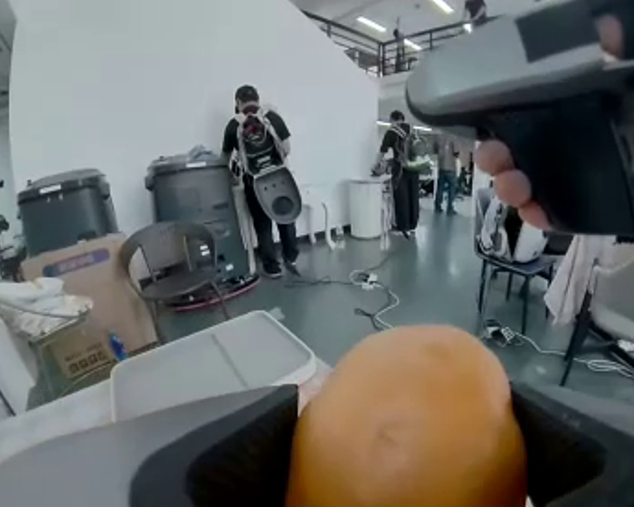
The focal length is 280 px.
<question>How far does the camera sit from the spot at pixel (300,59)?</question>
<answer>264.8 centimeters</answer>
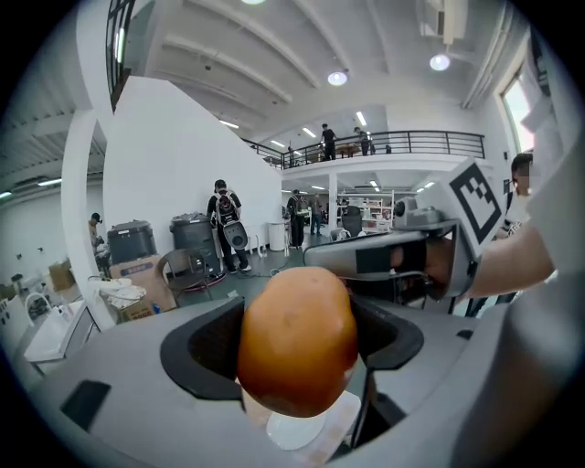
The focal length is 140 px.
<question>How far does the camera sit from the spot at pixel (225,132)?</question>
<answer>223.1 centimeters</answer>
